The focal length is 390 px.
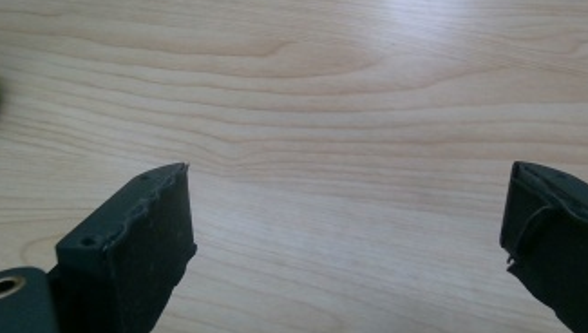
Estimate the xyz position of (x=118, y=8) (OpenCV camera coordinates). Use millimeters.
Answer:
(-101, -91, 229)

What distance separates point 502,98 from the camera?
0.589 ft

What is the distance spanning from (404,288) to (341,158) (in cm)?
5.9

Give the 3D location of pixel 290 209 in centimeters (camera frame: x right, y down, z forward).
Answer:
(-0.1, 1.7, 15.9)

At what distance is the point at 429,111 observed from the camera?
179 millimetres

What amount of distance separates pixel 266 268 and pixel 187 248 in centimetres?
6.0

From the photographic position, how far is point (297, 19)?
215 millimetres

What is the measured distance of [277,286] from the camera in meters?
0.144

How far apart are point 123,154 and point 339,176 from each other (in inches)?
3.75

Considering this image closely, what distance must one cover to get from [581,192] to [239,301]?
11.1 cm

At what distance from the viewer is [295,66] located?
0.198 m

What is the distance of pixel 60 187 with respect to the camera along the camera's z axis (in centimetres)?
17.1

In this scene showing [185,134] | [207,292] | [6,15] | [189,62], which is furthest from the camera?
[6,15]

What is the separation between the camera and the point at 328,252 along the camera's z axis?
0.149 metres

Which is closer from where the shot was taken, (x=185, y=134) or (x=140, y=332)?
(x=140, y=332)

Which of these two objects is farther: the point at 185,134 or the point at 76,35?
the point at 76,35

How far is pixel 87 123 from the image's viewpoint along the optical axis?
18.8 centimetres

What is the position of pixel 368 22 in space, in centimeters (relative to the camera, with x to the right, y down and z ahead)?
(4.1, -7.9, 21.1)

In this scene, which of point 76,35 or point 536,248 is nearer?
point 536,248

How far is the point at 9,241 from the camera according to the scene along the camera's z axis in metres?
0.160

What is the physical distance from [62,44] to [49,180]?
0.282 feet

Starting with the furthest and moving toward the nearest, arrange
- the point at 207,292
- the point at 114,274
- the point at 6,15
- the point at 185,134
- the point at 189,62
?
1. the point at 6,15
2. the point at 189,62
3. the point at 185,134
4. the point at 207,292
5. the point at 114,274

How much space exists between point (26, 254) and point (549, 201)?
177 millimetres
